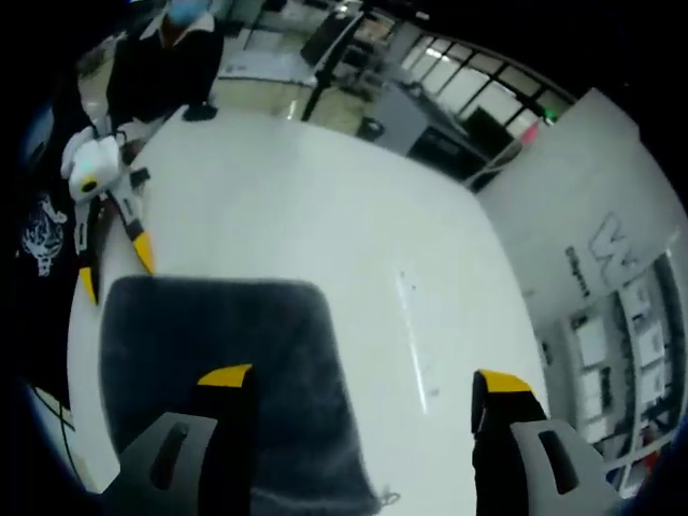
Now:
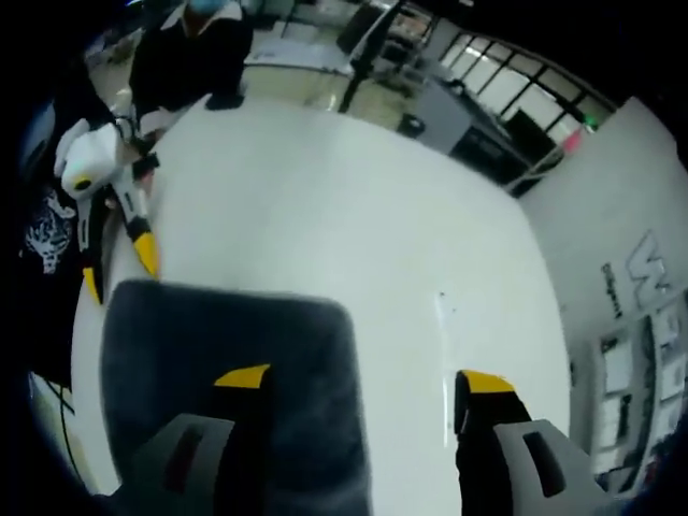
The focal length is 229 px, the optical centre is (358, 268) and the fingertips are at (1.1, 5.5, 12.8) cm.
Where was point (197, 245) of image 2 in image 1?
[185, 243]
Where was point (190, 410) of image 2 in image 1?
[176, 407]
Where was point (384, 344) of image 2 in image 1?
[356, 319]
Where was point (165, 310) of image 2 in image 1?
[158, 302]
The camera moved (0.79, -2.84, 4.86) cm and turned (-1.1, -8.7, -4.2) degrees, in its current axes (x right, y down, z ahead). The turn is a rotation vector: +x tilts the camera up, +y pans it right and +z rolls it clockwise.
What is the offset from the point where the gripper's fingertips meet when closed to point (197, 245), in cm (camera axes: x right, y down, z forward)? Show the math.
Match in image 1: (185, 243)
Lens distortion: too large to triangulate
Depth by eye ≈ 24.4 cm
Right of the camera ≈ -21.2 cm
Down from the camera ≈ -2.9 cm
Offset = (right, down, depth) - fingertips = (-21.2, -2.9, 24.4) - (1.1, 5.5, 12.8) = (-22.3, -8.4, 11.6) cm
If I closed now, would that point be between the fingertips? no
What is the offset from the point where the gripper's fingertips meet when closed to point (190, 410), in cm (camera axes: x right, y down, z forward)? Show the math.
Match in image 1: (176, 407)
Lens distortion: too large to triangulate
Depth by eye ≈ 15.7 cm
Right of the camera ≈ -17.9 cm
Down from the camera ≈ 15.2 cm
Offset = (right, down, depth) - fingertips = (-17.9, 15.2, 15.7) - (1.1, 5.5, 12.8) = (-19.0, 9.7, 2.9) cm
If I closed now, would that point be between the fingertips? no
